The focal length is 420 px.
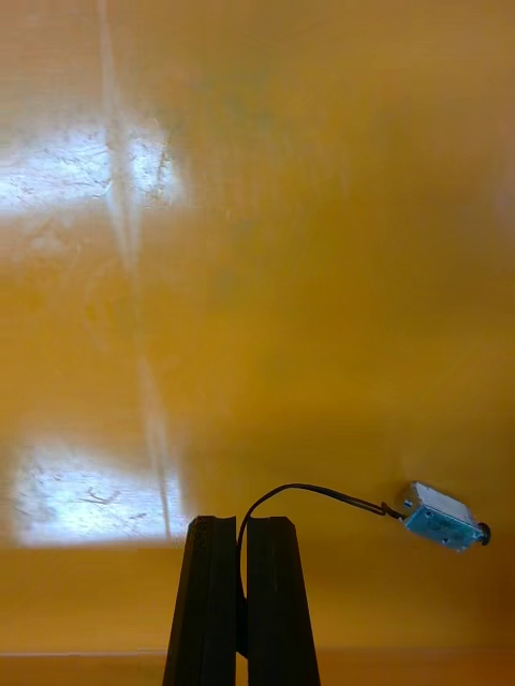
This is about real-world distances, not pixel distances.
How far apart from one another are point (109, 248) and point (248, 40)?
0.06m

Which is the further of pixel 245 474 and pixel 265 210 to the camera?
pixel 245 474

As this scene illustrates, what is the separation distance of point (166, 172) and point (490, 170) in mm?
78

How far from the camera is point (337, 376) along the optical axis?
0.386ft

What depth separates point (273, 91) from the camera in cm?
9.5

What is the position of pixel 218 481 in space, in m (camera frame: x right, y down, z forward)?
(-0.009, 0.046, 0.130)

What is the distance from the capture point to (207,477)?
130 mm

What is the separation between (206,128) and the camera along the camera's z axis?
9.8 cm

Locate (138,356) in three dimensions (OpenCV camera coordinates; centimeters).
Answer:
(-3.0, 0.7, 11.7)

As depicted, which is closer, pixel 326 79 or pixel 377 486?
pixel 326 79

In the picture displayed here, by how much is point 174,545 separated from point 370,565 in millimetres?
66

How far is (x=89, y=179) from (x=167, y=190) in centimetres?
1.9

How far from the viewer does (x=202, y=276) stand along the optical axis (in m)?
0.11

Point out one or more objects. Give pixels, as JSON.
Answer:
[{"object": "thin black cable", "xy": [335, 495]}]

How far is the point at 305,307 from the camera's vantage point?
0.11 metres

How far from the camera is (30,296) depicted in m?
0.11

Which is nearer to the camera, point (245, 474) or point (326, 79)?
point (326, 79)

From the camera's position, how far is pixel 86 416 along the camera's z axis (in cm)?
12.3
